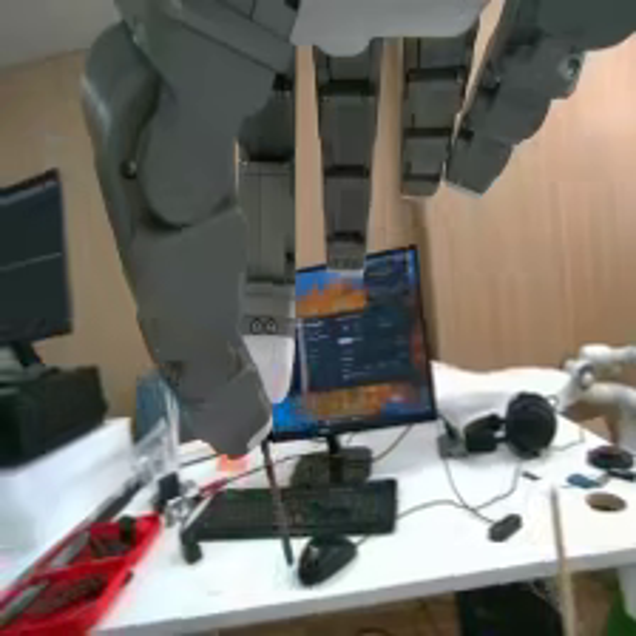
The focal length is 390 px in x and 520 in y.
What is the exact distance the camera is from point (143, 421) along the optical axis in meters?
2.457

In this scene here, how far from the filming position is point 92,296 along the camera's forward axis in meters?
2.641

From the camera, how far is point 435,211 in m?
2.427

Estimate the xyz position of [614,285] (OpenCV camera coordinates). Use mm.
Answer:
(1841, -148, 2427)

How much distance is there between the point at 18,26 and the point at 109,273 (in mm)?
1195

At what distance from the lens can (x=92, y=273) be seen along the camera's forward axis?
2.640 meters

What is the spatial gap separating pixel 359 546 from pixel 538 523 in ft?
1.005

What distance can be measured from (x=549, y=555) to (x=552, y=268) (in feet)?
7.224

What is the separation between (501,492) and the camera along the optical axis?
2.504 feet

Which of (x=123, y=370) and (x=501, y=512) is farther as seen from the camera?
(x=123, y=370)

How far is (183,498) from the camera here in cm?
97.3

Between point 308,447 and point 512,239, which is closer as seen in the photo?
point 308,447

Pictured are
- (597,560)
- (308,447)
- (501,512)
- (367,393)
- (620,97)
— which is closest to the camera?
(597,560)

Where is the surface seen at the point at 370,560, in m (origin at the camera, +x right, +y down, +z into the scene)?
(0.081, 0.308, 0.649)

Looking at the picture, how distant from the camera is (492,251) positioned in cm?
242.5

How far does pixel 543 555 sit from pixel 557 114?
2487mm

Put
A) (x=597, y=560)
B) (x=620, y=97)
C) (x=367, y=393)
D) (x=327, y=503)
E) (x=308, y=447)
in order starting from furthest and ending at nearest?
(x=620, y=97)
(x=308, y=447)
(x=367, y=393)
(x=327, y=503)
(x=597, y=560)

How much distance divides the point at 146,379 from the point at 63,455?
155.3 cm

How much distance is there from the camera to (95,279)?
264.0 cm

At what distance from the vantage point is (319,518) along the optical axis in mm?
772

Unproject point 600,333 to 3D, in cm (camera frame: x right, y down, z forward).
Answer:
(175.5, 8.1, 243.3)

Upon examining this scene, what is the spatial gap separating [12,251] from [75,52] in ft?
7.015

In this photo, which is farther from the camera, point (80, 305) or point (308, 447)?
point (80, 305)
